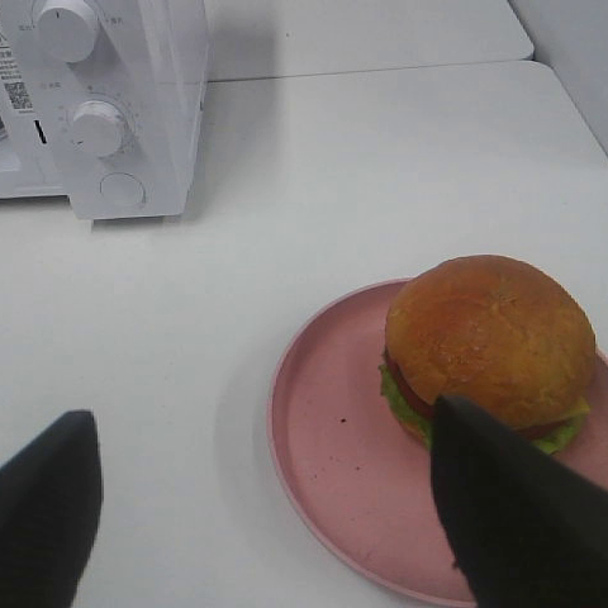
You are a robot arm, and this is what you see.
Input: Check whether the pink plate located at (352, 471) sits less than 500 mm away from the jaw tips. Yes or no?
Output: yes
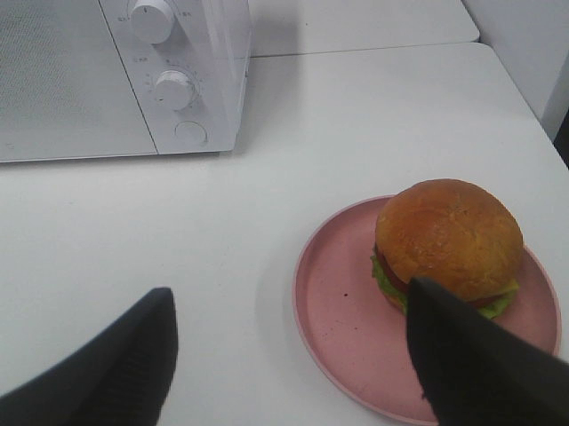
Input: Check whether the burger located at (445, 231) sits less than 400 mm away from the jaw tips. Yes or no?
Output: yes
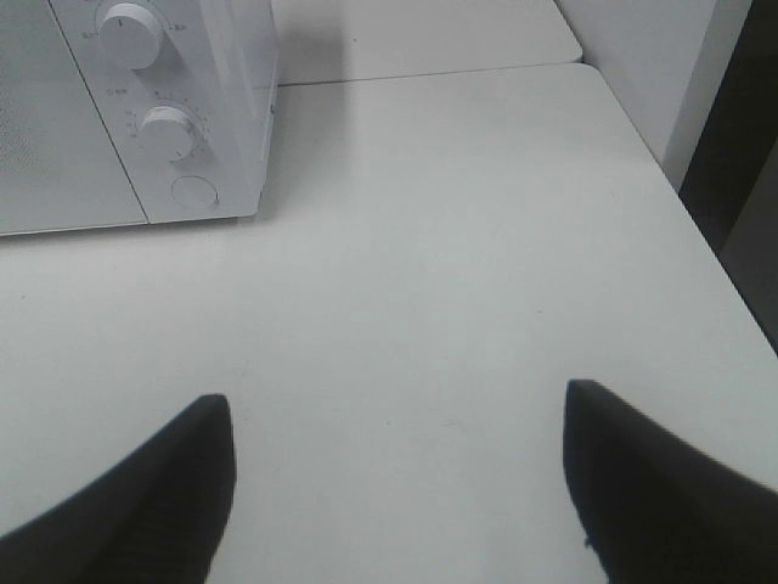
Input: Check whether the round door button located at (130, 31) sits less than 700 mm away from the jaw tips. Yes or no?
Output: yes
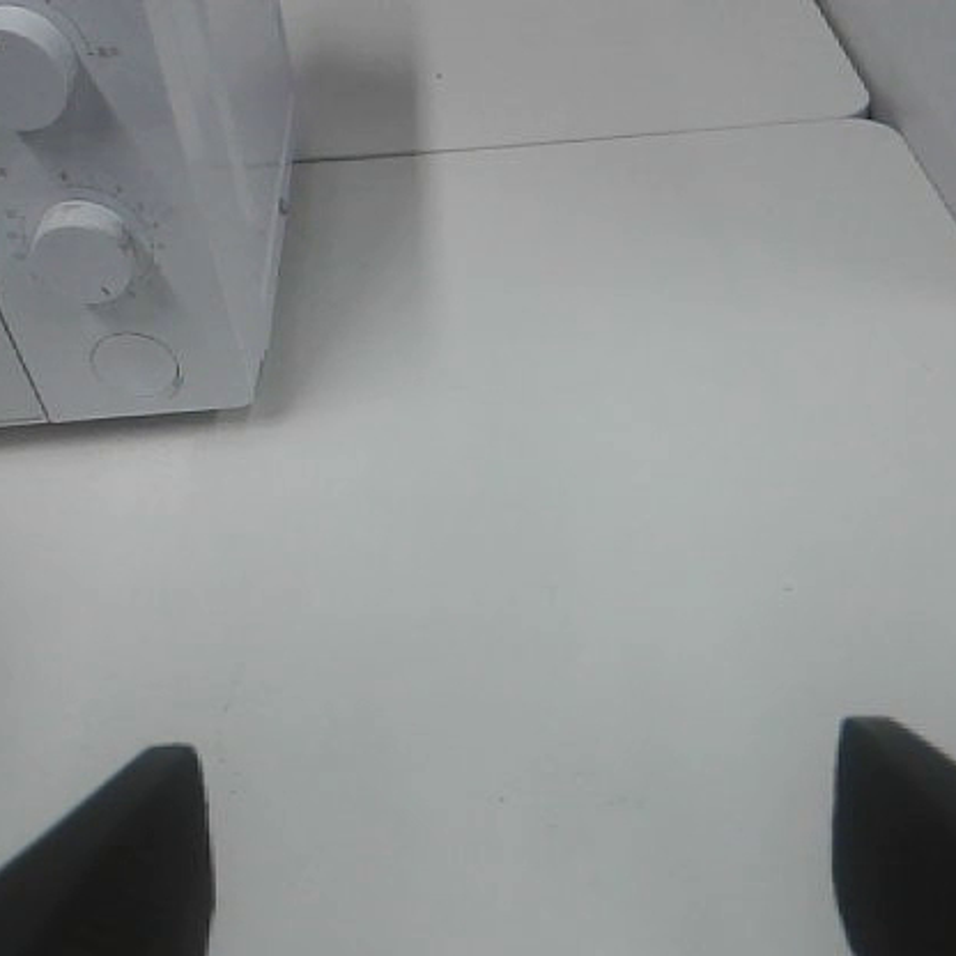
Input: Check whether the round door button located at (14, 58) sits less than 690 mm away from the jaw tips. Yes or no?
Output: yes
